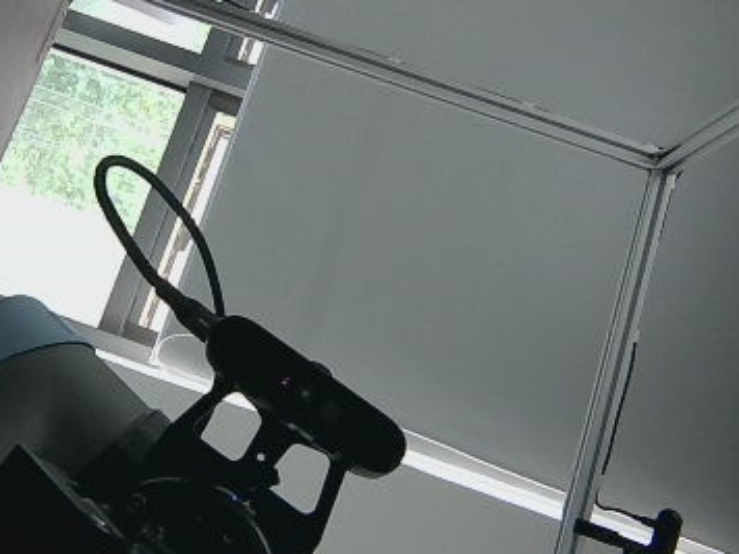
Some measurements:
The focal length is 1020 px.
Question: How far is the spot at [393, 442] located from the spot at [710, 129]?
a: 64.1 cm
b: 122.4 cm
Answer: b

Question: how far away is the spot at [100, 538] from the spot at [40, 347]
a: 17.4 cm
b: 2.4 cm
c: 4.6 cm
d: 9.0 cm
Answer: a

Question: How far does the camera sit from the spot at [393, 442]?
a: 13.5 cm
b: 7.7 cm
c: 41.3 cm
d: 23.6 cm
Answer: c

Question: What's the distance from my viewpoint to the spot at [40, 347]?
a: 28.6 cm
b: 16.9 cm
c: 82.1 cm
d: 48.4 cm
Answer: d

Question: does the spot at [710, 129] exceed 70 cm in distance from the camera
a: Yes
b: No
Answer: a

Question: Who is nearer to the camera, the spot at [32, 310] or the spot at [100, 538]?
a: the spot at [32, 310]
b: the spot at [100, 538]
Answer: b

